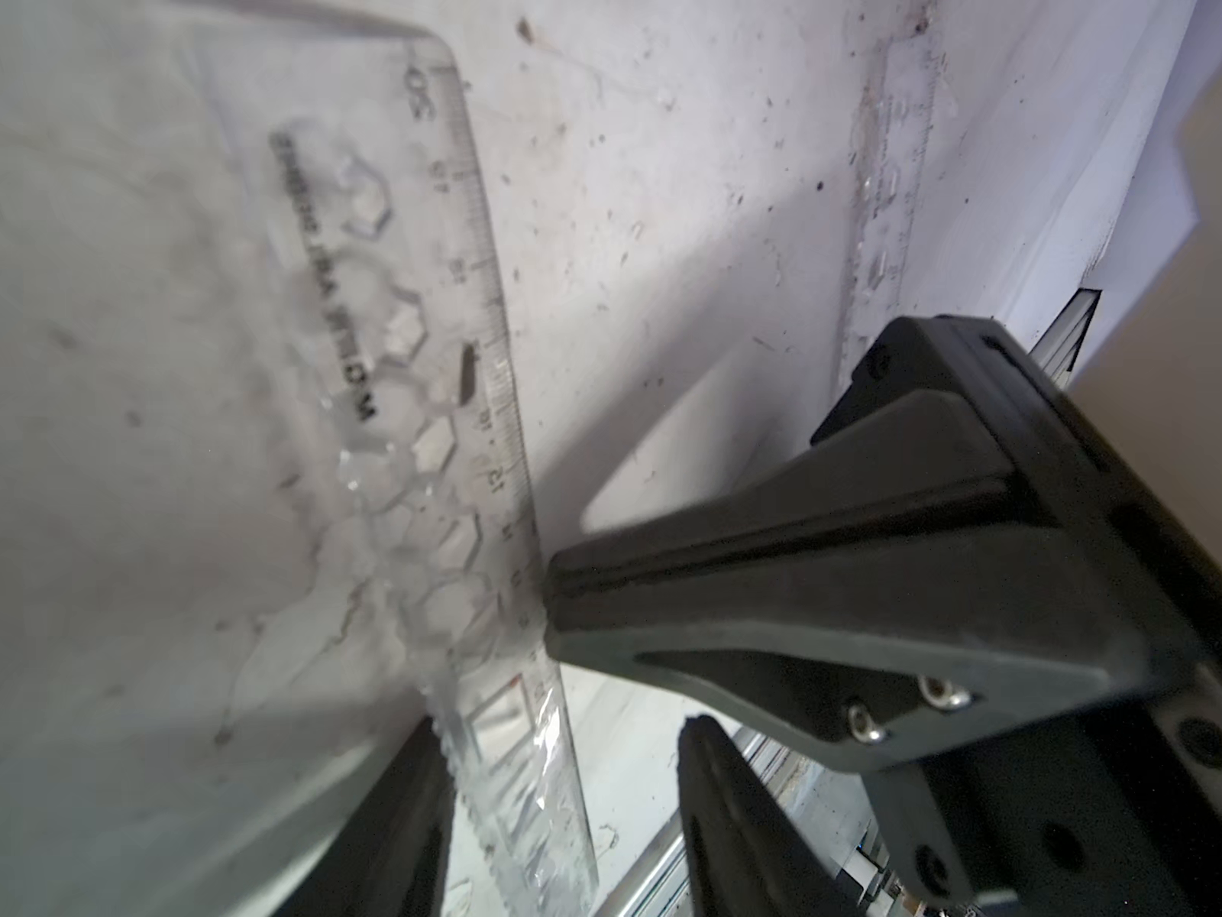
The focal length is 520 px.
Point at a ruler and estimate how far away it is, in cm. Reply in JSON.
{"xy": [333, 97], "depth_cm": 5.4}
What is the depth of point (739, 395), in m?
0.125
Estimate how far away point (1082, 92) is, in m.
0.232
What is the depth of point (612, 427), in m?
0.099
